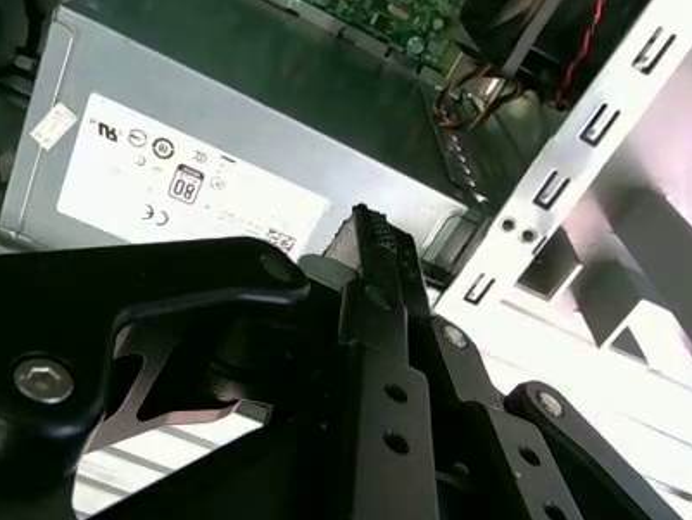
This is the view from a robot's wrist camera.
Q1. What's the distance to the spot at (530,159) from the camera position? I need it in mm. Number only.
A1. 198

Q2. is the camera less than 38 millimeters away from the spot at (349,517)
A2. no

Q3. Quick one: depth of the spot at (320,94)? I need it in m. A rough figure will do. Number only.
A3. 0.24

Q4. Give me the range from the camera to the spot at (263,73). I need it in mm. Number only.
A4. 226

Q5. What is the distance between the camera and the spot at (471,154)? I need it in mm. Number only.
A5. 268

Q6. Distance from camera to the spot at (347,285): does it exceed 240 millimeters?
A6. no

